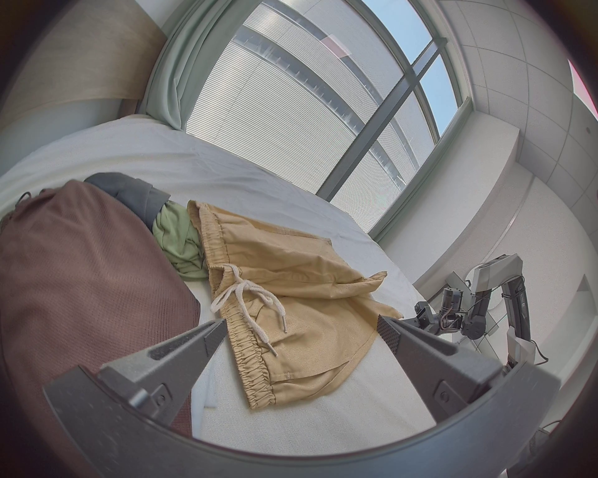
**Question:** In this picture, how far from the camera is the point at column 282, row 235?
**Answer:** 43.3 cm

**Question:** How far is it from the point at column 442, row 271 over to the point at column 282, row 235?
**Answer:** 259.8 cm

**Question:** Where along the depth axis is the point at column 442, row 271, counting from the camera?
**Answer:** 182.7 cm

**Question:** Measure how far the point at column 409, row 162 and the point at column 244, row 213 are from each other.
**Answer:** 214.0 cm

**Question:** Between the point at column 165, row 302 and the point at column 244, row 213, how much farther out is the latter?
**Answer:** 27.9 cm

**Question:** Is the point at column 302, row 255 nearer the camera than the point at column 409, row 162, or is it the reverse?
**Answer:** the point at column 302, row 255

